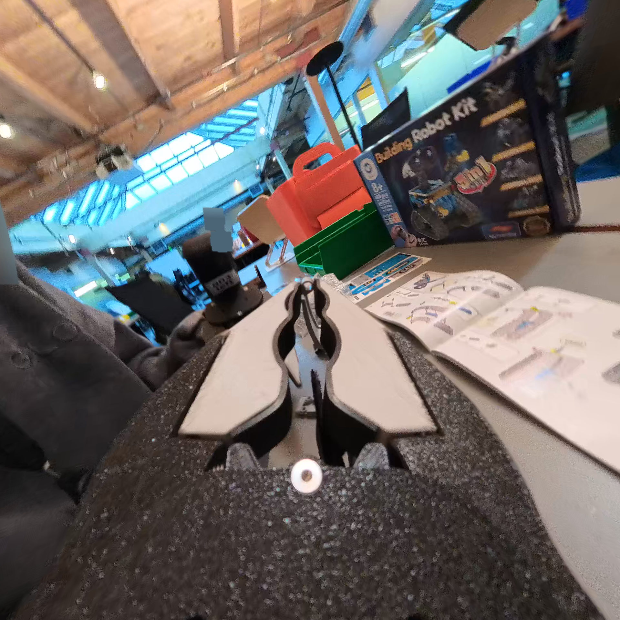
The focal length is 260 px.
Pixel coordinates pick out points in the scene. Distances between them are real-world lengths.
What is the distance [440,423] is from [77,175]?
609.9cm

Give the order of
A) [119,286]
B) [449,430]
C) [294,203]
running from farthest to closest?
[119,286] → [294,203] → [449,430]

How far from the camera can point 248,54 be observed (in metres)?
3.994

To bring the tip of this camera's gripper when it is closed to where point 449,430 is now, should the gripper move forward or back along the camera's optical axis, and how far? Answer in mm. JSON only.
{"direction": "back", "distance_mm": 89}

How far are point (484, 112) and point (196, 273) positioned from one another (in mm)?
400

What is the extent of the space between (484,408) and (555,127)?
0.340 meters

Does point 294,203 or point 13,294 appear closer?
point 13,294

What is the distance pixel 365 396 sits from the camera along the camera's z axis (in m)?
0.072

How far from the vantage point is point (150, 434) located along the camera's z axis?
0.063m

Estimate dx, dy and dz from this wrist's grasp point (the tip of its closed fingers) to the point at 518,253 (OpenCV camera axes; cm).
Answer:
(29.2, -6.3, 21.2)

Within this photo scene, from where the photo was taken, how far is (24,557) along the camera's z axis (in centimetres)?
20.0

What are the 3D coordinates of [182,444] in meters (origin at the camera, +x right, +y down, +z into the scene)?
(-0.030, 0.031, 0.061)

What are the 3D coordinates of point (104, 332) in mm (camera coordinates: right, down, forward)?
(-324, 36, 410)

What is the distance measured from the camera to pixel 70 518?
0.238 metres

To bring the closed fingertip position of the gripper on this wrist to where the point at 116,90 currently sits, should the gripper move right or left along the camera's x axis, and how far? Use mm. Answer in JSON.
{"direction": "left", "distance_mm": 2743}

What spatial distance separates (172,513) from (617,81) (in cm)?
46.2

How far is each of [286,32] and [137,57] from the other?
225.3 cm

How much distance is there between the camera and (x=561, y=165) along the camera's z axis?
1.051 feet

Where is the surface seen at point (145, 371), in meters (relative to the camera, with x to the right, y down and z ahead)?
(-0.264, 0.100, 0.419)

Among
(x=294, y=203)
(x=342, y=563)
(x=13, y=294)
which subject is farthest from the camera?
(x=294, y=203)

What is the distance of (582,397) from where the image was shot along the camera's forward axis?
173 millimetres

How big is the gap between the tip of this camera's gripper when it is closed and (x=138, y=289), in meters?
1.452

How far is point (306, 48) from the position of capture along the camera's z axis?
456.5cm

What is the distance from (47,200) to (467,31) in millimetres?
5932

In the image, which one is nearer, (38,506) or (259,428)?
(259,428)

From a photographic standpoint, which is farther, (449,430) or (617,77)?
(617,77)

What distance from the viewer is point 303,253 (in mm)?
792
